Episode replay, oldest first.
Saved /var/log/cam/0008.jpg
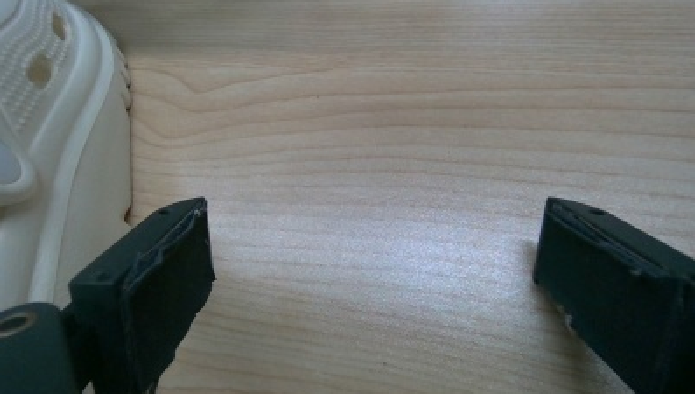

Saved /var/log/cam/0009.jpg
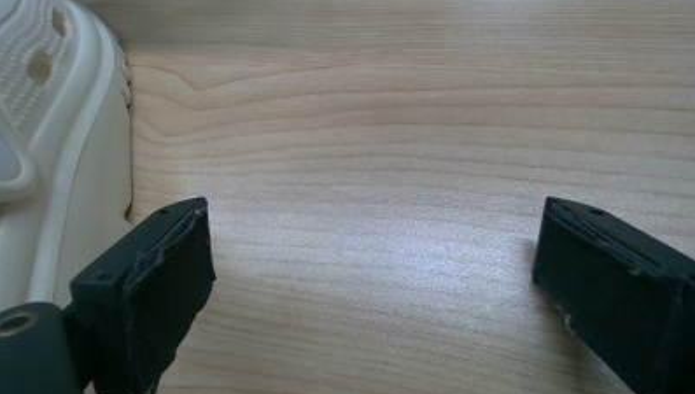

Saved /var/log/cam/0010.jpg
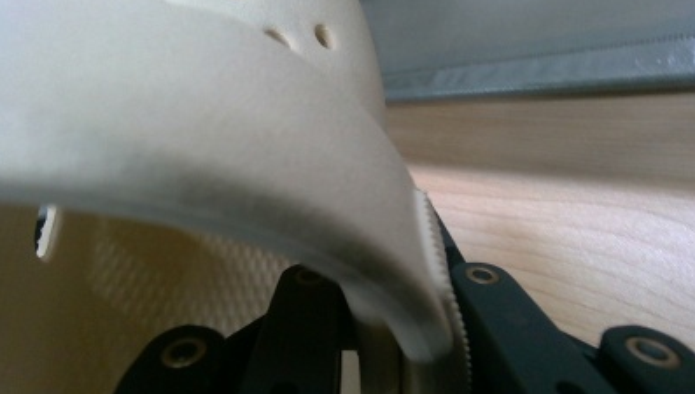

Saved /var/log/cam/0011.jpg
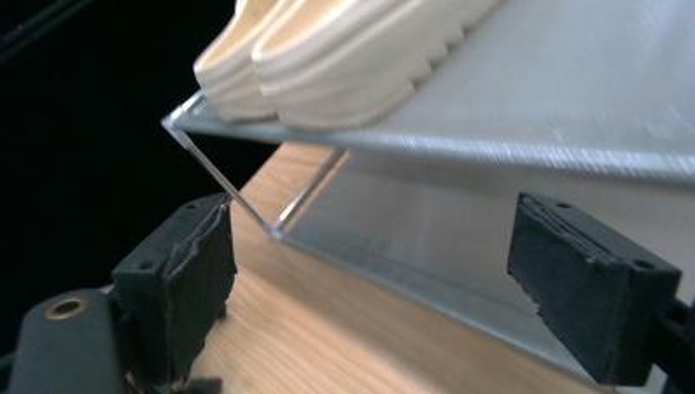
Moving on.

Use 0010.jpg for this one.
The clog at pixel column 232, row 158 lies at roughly 4.7 centimetres from the camera.
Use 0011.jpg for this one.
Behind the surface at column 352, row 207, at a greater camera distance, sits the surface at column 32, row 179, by 22.2 centimetres.
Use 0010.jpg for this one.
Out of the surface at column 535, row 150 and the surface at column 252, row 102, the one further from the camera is the surface at column 535, row 150.
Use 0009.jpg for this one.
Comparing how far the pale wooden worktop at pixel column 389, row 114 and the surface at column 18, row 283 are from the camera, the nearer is the surface at column 18, row 283.
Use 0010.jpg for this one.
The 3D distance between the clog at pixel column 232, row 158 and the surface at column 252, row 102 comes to 1.1 centimetres.
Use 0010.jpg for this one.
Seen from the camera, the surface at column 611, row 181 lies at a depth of 19.3 centimetres.
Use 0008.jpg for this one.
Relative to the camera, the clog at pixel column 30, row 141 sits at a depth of 11.2 centimetres.
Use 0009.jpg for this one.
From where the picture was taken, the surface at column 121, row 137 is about 15.2 centimetres away.
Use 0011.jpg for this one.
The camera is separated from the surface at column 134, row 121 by 76.4 centimetres.
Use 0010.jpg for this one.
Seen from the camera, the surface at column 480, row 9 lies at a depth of 29.0 centimetres.
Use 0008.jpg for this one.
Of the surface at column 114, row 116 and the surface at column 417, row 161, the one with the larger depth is the surface at column 114, row 116.
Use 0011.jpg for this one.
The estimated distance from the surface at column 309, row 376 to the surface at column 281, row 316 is 8.3 centimetres.
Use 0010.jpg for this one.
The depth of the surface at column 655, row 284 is 16.7 centimetres.
